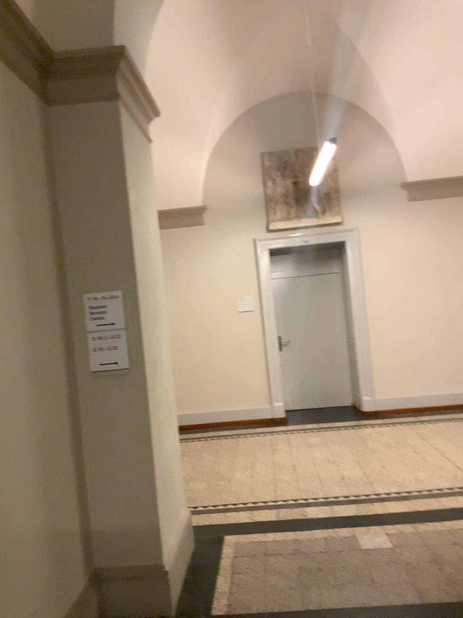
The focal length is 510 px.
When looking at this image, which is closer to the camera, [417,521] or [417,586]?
[417,586]

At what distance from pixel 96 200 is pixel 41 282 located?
0.59m

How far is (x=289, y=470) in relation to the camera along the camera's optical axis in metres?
4.64

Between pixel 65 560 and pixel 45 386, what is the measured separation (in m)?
0.84

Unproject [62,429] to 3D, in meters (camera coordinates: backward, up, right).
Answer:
(-2.52, -0.63, -0.83)

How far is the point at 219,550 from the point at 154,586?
2.42ft

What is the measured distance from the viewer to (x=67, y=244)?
2727mm

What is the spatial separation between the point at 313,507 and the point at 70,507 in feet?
6.74

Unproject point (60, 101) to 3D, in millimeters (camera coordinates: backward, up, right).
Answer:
(-2707, 1063, -901)

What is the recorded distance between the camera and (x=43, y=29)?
2562 millimetres

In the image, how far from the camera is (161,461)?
2.96 meters

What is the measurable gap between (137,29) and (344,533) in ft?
11.0

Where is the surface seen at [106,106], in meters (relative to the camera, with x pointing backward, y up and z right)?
(-2.79, 1.07, -0.68)

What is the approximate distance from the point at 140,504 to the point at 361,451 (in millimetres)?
2836

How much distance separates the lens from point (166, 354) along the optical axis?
3295 millimetres

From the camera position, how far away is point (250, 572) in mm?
3008

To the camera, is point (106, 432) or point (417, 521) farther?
point (417, 521)

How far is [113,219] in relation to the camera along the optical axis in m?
2.77

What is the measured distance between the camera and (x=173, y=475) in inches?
118

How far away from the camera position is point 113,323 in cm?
275
